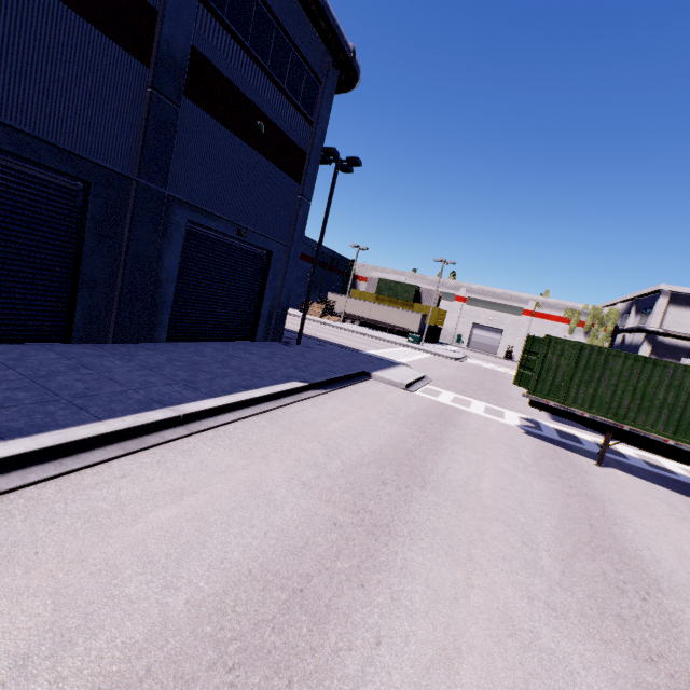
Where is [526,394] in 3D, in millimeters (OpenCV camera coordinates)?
(6327, 1708, 12016)

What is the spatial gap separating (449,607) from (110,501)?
14.2 ft

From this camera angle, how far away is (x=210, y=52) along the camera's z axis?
36.5 feet

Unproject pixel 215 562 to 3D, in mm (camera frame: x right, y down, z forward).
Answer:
(-1455, 2433, 3863)

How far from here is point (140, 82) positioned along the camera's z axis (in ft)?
31.4

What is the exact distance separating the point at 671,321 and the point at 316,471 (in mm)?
64150

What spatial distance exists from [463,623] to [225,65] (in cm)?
1580

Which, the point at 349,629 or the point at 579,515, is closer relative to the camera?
the point at 349,629

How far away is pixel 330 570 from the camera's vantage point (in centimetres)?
413

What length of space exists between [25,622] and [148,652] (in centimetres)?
104

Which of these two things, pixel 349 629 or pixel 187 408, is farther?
pixel 187 408

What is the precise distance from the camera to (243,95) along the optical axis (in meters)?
12.6

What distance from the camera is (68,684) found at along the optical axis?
251cm

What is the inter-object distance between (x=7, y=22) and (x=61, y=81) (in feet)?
3.75

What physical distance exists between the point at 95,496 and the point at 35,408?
249 cm

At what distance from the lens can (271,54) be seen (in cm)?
1345

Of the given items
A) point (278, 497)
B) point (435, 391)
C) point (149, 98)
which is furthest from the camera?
point (435, 391)

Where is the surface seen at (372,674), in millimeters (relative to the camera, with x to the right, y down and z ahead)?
(245, 2937, 3076)

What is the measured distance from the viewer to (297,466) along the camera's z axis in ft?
21.0

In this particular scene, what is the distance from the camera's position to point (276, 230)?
16266mm

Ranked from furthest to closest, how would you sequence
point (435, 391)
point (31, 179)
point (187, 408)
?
1. point (435, 391)
2. point (31, 179)
3. point (187, 408)

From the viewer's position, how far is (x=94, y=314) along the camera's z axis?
33.0 feet

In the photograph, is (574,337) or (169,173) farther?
(574,337)
